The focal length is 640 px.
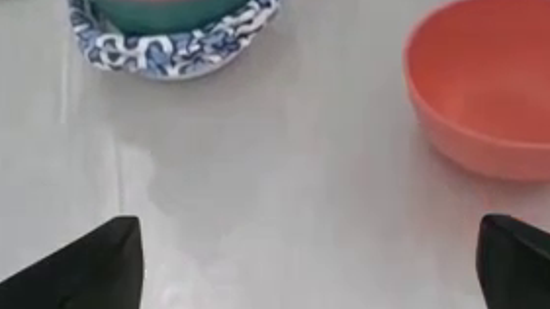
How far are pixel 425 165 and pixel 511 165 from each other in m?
0.085

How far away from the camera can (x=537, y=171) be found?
39.6 cm

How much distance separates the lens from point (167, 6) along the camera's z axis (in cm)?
47.4

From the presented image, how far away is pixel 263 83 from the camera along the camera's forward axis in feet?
1.803

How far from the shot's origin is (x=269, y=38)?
591mm

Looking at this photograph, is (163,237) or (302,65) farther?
(302,65)

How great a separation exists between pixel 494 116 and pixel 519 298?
407 mm

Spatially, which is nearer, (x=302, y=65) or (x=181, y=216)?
(x=181, y=216)

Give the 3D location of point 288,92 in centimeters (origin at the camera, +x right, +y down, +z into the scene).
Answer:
(1.1, -5.2, 53.6)

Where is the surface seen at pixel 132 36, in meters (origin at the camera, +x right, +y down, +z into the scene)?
(-0.114, -0.094, 0.497)

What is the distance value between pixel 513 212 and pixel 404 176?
0.077 meters

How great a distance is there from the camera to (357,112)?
514mm

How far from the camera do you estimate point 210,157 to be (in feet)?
1.623

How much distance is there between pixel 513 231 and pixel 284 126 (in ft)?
1.365

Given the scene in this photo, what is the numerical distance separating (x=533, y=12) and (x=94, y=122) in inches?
14.13

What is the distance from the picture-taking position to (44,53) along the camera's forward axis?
0.609m

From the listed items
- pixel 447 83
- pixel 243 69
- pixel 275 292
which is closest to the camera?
pixel 275 292

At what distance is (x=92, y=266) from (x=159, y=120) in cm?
45.3

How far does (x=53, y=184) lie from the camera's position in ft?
1.607

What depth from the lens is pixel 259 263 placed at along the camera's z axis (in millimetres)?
425

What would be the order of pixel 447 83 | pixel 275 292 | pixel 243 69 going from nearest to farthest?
pixel 275 292
pixel 447 83
pixel 243 69

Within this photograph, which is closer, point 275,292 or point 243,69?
point 275,292

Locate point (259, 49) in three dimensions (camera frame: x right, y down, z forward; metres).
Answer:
(-0.015, -0.096, 0.580)
